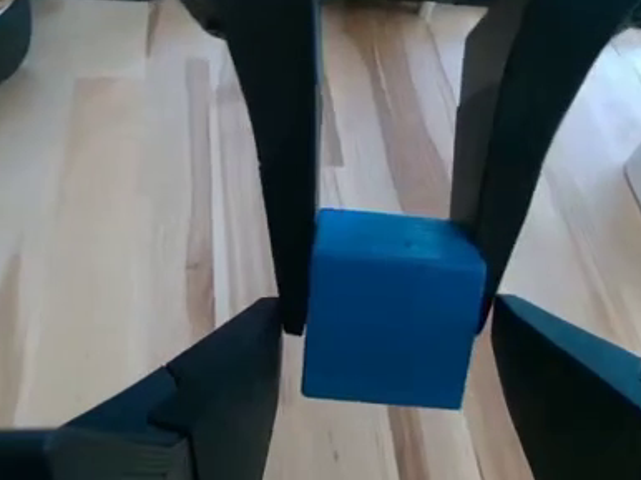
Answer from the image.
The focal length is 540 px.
Please work out how wide the blue block at x=397, y=266 is. Use metres. Round it. Roughly 0.03 m.
